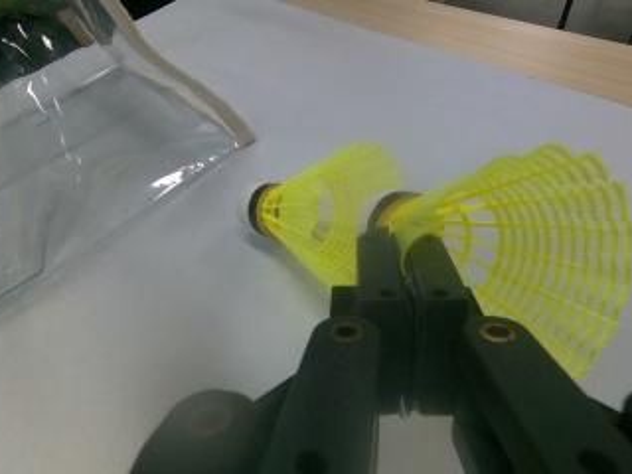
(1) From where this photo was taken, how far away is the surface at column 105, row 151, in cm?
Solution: 30.9 cm
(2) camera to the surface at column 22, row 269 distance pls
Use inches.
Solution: 9.8 in
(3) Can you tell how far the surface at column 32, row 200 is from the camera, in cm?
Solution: 28.9 cm
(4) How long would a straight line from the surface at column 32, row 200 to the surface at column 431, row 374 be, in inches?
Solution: 11.7 in
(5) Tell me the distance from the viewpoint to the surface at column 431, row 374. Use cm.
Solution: 7.7 cm
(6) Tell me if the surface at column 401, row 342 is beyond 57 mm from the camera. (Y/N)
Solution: Y
